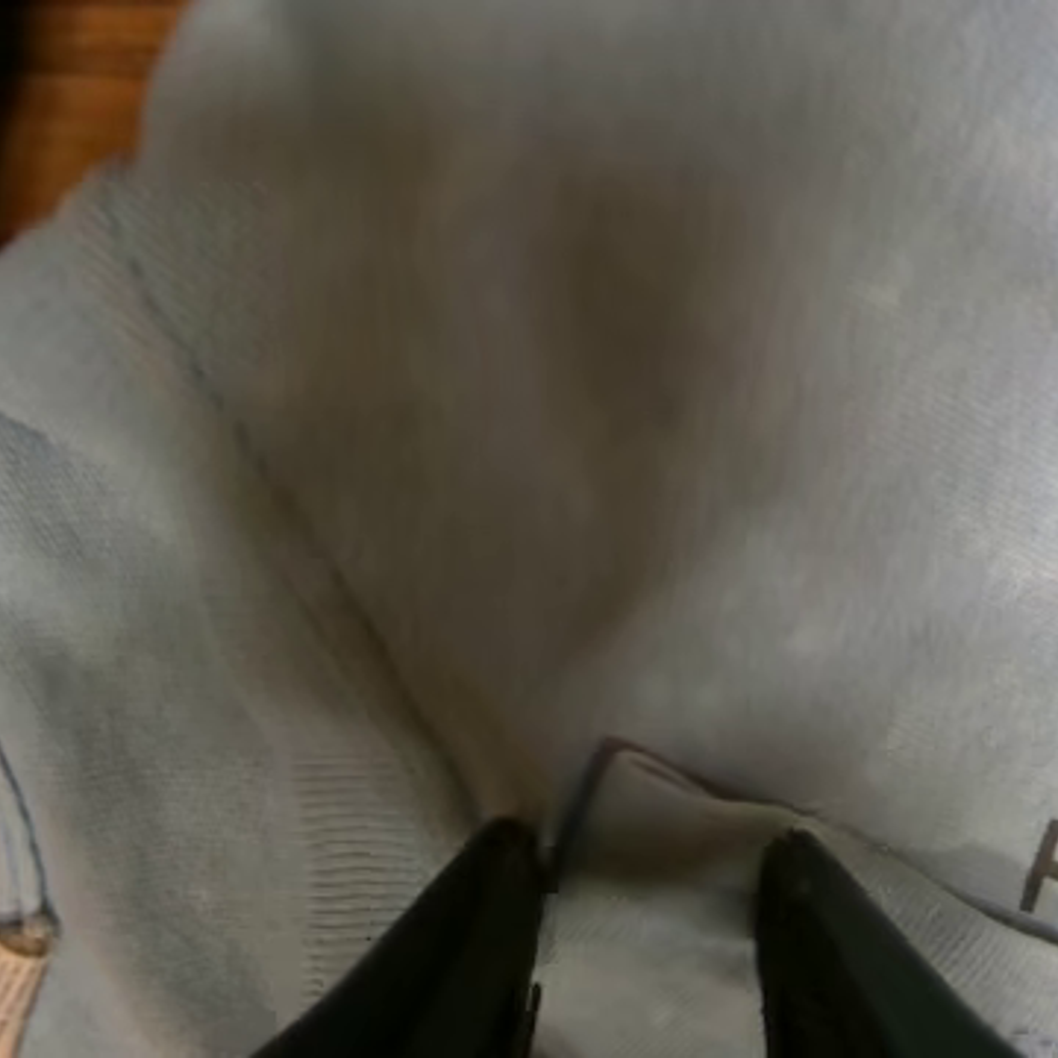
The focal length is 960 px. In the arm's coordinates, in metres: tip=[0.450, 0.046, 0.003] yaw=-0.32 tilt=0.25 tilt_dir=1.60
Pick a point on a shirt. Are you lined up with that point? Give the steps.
Shirt: at (891, 383)
Spot straight below the gripper: (651, 838)
Error right in the picture ≈ 0.022 m
Error up in the picture ≈ 0.048 m
Picture right, in the arm's axes = (cos(yaw), sin(yaw)) = (cos(-0.32), sin(-0.32)) = (0.949, -0.315)
Picture up, in the arm's axes = (-sin(yaw), cos(yaw)) = (0.315, 0.949)
Move = error right × picture right + error up × picture up = 0.022 × (0.949, -0.315) + 0.048 × (0.315, 0.949) = (0.036, 0.039) m
New position = tip + move = (0.450, 0.046) + (0.036, 0.039) = (0.486, 0.085) m
Length of the move = √(0.036² + 0.039²) = 0.053 m
Lined up (within 0.02 m)? 0.053 ≥ 0.02, so no
